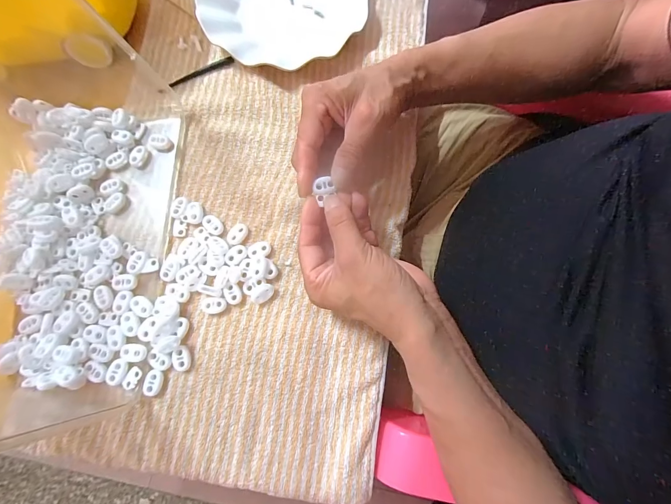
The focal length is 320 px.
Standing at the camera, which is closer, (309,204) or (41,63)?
(309,204)

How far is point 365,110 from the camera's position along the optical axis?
0.258 meters

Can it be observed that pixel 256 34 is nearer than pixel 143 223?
No

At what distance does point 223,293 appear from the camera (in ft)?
0.995

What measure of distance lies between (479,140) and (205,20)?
338 mm

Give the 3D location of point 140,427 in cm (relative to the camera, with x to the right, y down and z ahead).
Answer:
(-17.2, 15.5, 28.5)

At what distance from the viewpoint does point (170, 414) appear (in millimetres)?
287

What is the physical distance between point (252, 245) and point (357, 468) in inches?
8.67

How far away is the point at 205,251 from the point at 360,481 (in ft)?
0.815

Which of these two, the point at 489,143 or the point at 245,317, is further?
the point at 489,143

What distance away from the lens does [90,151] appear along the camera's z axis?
0.325 m

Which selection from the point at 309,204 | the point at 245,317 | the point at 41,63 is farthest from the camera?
the point at 41,63

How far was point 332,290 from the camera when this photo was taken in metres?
0.252

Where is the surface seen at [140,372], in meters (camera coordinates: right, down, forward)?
(-0.172, 0.106, 0.286)

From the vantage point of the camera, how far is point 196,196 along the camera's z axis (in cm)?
32.9

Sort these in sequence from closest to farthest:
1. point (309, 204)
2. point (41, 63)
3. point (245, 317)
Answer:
point (309, 204), point (245, 317), point (41, 63)

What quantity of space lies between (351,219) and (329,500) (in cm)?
23.6

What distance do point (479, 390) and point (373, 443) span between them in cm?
10.6

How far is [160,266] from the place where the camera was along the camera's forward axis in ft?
1.007

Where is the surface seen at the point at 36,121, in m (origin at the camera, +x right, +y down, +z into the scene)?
(-0.288, -0.125, 0.313)

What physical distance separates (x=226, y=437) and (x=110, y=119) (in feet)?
1.080

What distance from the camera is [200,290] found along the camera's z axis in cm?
30.0

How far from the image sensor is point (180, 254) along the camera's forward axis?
1.026 ft
